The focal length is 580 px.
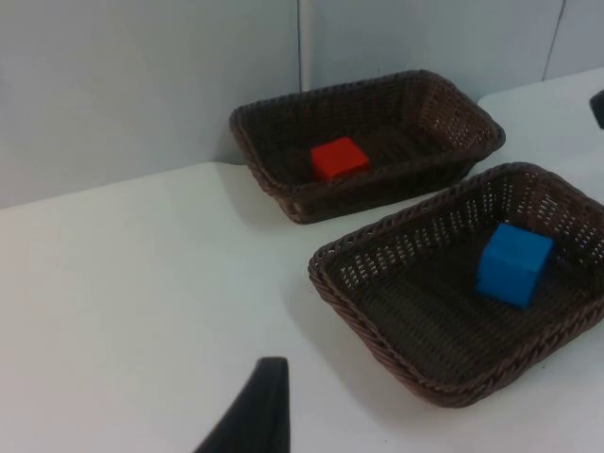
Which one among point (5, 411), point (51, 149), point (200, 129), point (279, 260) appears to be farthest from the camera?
point (200, 129)

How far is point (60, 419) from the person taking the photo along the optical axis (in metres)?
0.478

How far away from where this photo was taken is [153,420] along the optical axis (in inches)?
18.74

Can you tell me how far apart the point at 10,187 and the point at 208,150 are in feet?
0.755

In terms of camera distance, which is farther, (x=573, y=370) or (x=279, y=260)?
(x=279, y=260)

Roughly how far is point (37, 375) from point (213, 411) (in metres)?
0.163

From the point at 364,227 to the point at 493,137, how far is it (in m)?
0.219

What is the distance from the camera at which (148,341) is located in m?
0.536

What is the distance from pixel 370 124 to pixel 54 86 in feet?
1.263

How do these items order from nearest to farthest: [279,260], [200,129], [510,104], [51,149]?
1. [279,260]
2. [51,149]
3. [200,129]
4. [510,104]

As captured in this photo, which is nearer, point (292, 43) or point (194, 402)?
point (194, 402)

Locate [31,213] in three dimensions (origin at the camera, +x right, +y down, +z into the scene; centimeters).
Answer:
(-31.8, -2.8, 67.8)

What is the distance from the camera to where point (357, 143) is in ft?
2.463

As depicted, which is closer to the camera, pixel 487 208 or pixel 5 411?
pixel 5 411

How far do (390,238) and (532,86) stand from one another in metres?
0.484

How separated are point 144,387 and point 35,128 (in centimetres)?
32.0

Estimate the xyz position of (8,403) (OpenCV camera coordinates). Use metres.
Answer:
(-0.249, 0.139, 0.489)

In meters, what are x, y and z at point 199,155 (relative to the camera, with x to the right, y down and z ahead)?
(-0.135, -0.105, 0.739)

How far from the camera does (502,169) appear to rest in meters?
0.624

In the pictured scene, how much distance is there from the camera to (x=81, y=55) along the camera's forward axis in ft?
1.980

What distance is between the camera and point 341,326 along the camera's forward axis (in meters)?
0.546

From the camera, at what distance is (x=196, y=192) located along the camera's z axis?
2.315ft

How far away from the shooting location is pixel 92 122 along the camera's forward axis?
655 mm
